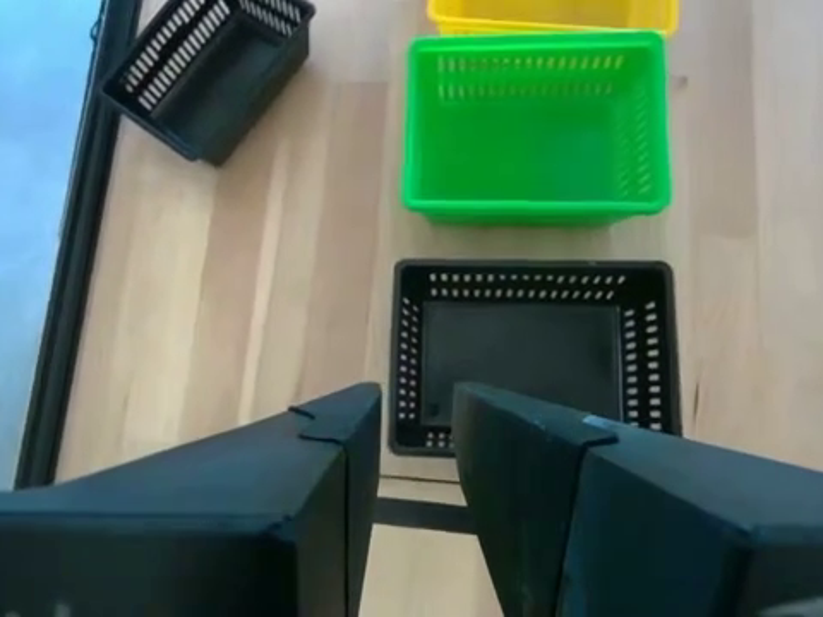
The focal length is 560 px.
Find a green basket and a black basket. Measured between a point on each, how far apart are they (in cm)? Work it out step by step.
Green basket: pixel (537, 108), depth: about 42.7 cm
Black basket: pixel (552, 331), depth: about 38.8 cm
Offset in the image plane: about 17.1 cm
Depth offset = 42.7 - 38.8 = 3.9 cm
Total distance = sqrt(offset in the image plane^2 + depth offset^2) = sqrt(17.1^2 + 3.9^2) = 17.5 cm
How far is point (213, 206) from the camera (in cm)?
47.9
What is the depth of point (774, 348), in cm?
41.4
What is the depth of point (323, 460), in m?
0.058
